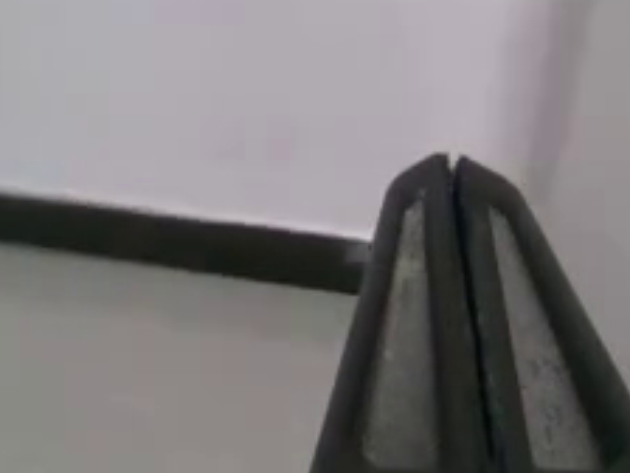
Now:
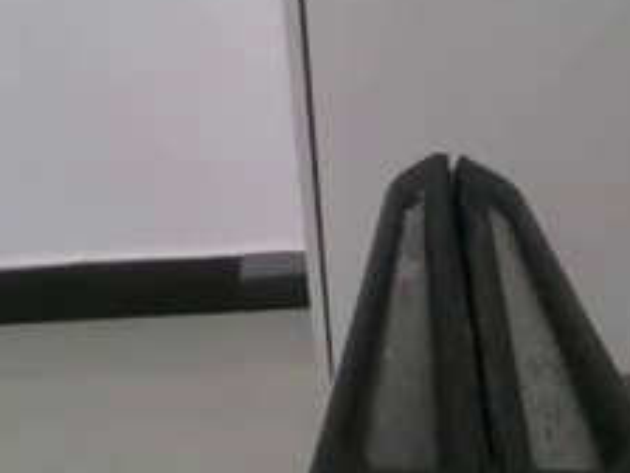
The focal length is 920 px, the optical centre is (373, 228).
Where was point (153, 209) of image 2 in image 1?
[339, 187]
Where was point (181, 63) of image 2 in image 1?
[400, 52]
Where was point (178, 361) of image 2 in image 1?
[335, 339]
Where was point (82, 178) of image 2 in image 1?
[280, 146]
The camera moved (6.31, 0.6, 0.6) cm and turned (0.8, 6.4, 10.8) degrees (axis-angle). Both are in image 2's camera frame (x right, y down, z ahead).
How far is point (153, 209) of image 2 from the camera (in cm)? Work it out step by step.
Match in image 1: (339, 187)
Lens distortion: small
With the camera's turn undone = (339, 187) rotated by (-0.8, -6.4, -10.8) degrees = (230, 216)
Parallax in x = 230 − 153 = 77 px
Pixels from centre = 230 − 373 = -143 px
Depth = (focal length × move right − pixels from centre × move ahead) / parallax = (920 × 6.31 − (-143) × 0.6) / 77 = (5805.2 − (-85.8)) / 77 = 5891 / 77 = 76.5 cm
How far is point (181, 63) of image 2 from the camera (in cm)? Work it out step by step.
Match in image 1: (400, 52)
Lens distortion: small
With the camera's turn undone = (400, 52) rotated by (-0.8, -6.4, -10.8) degrees = (265, 72)
Parallax in x = 265 − 181 = 84 px
Pixels from centre = 265 − 373 = -108 px
Depth = (focal length × move right − pixels from centre × move ahead) / parallax = (920 × 6.31 − (-108) × 0.6) / 84 = (5805.2 − (-64.8)) / 84 = 5870 / 84 = 69.9 cm
